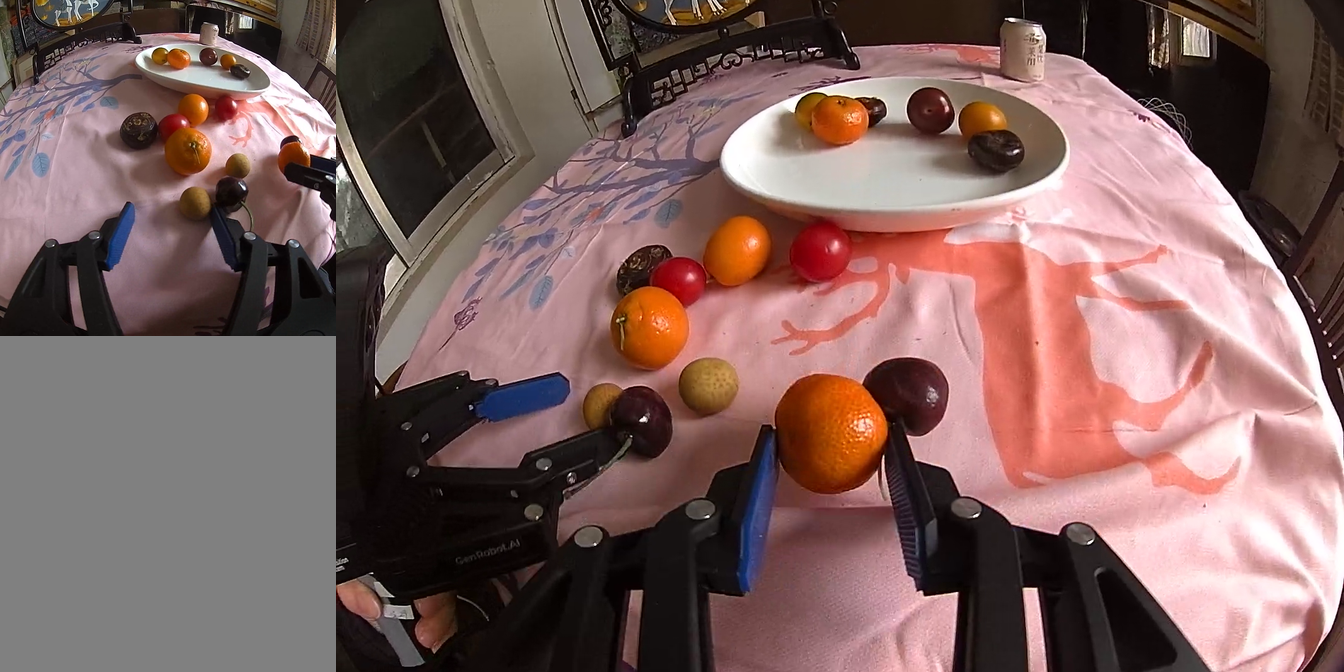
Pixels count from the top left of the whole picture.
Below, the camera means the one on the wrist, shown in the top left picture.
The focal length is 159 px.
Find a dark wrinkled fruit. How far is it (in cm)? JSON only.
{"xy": [138, 130], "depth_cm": 14.8}
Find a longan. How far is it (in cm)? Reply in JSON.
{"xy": [195, 202], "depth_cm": 10.9}
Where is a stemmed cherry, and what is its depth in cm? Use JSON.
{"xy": [231, 194], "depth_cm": 10.8}
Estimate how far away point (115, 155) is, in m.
0.15
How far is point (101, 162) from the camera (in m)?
0.15
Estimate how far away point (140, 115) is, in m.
0.16
